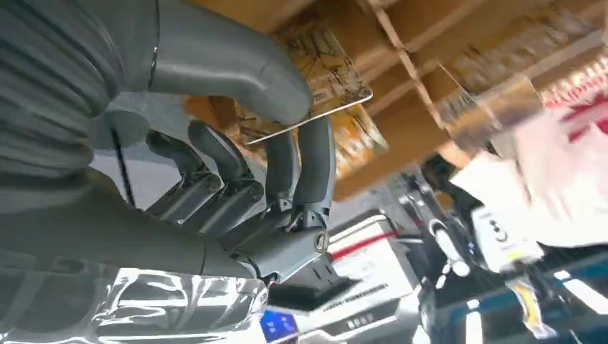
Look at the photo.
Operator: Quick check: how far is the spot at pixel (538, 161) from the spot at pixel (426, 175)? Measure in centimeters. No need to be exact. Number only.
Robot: 133
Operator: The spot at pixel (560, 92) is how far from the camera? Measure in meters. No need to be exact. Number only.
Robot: 0.78
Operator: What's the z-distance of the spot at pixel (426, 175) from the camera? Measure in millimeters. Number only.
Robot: 2103
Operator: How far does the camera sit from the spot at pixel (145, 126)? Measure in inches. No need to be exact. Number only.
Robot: 55
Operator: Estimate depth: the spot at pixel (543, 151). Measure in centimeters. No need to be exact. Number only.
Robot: 79
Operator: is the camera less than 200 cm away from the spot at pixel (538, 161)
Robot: Yep
